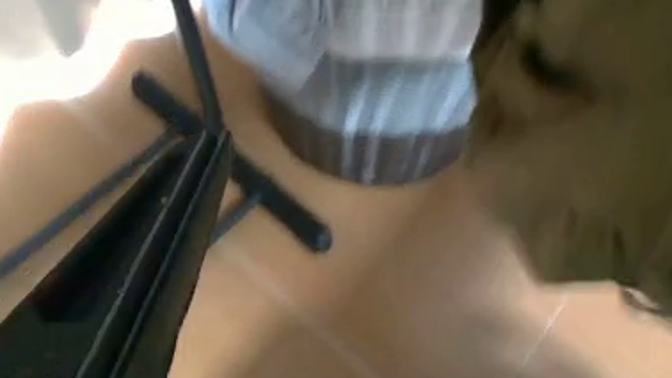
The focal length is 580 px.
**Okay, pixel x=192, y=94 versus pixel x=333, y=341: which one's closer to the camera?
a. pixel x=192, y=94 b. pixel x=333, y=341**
b

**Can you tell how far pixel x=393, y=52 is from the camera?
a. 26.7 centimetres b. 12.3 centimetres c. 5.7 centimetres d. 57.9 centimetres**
d

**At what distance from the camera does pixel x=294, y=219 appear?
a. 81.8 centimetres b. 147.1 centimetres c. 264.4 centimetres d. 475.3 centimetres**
a

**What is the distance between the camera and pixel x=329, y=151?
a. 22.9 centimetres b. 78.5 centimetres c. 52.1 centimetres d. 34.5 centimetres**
b

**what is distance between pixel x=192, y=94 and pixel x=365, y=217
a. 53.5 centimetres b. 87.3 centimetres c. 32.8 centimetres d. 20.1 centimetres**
c

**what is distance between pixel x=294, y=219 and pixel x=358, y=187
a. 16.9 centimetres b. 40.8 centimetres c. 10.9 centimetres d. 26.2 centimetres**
c

